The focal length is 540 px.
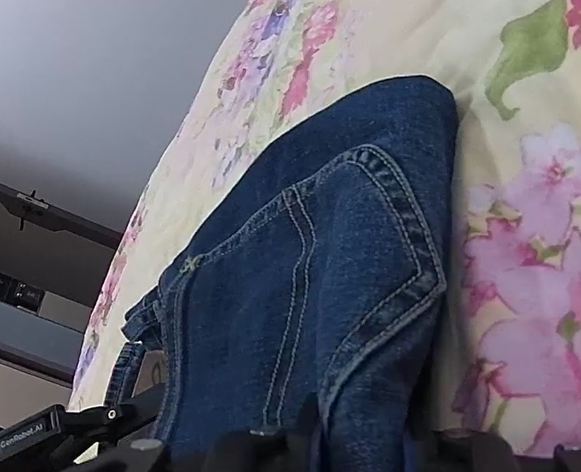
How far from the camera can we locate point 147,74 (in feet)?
7.430

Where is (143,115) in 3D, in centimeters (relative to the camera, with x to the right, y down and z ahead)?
(-69.0, -56.4, 243.1)

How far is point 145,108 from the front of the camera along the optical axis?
2.398 meters

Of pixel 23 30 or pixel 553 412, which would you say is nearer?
pixel 553 412

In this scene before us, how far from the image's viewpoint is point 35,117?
246.5cm

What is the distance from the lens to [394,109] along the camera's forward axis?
0.629 ft

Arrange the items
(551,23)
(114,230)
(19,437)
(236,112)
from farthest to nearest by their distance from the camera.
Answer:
(114,230), (236,112), (19,437), (551,23)

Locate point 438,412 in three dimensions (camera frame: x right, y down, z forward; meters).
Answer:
(0.043, 0.052, 0.149)

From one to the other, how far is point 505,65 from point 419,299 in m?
0.109

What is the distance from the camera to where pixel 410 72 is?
25.9cm

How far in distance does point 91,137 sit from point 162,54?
0.617 meters

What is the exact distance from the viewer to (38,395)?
2103 millimetres

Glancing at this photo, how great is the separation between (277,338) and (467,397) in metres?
0.077

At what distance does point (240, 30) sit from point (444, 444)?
2.922ft

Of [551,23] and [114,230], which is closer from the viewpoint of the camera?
[551,23]

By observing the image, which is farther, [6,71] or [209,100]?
[6,71]

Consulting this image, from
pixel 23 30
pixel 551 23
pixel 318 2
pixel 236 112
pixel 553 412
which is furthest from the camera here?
pixel 23 30

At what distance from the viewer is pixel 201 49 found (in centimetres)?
216.8

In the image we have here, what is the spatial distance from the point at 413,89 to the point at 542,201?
68 millimetres

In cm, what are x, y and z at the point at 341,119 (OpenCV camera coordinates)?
(2.0, -4.7, 21.6)

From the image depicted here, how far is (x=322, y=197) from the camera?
0.675ft

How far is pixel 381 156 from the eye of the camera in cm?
18.0

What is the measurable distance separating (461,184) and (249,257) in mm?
100
